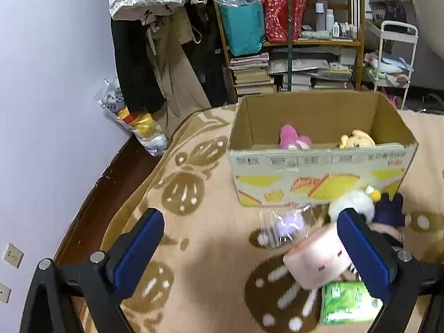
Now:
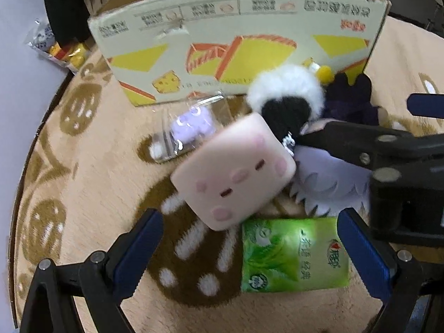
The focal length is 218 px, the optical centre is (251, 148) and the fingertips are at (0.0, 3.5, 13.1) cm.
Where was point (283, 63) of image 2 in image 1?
[351, 188]
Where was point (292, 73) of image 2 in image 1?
[358, 199]
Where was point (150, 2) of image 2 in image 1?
[279, 152]
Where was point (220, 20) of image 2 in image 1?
[319, 166]
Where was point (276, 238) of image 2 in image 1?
[343, 292]
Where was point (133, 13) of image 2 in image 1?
[266, 156]
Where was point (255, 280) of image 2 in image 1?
[330, 316]
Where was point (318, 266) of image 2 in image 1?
[365, 308]
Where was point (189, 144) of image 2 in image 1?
[289, 237]
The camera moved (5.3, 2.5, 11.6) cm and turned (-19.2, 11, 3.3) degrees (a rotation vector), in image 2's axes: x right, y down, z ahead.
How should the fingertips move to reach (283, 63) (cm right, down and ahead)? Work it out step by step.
Match in image 1: (351, 188)
Lens distortion: too large to triangulate
Depth: about 17.7 cm
Right of the camera: about 2.8 cm
Down from the camera: about -7.4 cm
Offset = (right, down, depth) - fingertips = (2.8, -7.4, 17.7) - (0.0, 3.5, 13.1) = (2.8, -10.9, 4.6) cm
Between the fingers? no
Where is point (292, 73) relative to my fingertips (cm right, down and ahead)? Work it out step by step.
Match in image 1: (358, 199)
Lens distortion: too large to triangulate
Depth: about 15.3 cm
Right of the camera: about 3.1 cm
Down from the camera: about -5.5 cm
Offset = (right, down, depth) - fingertips = (3.1, -5.5, 15.3) - (0.0, 3.5, 13.1) = (3.1, -9.0, 2.2) cm
Between the fingers? no
